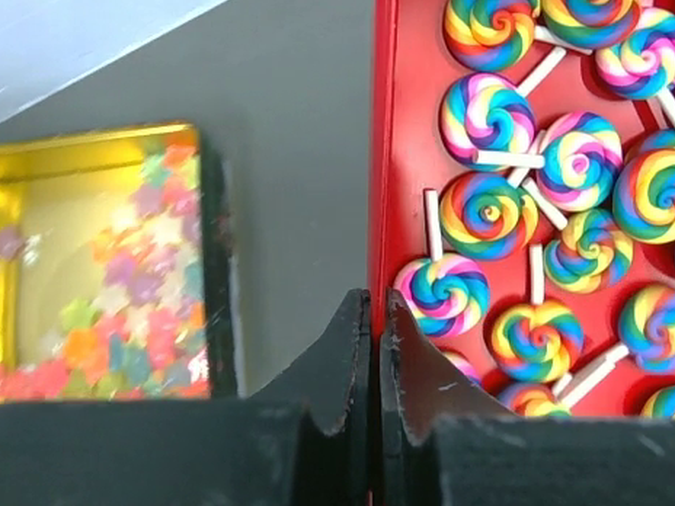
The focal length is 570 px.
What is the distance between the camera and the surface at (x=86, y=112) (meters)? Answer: 0.386 meters
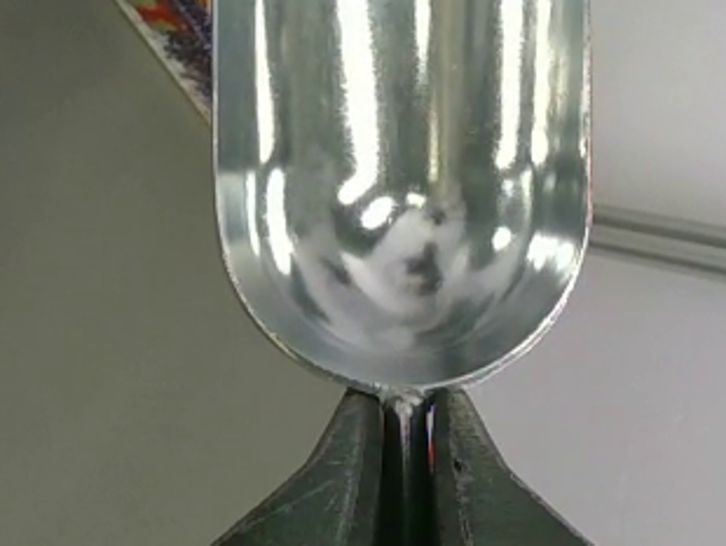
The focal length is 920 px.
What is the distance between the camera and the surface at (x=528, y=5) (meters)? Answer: 0.117 meters
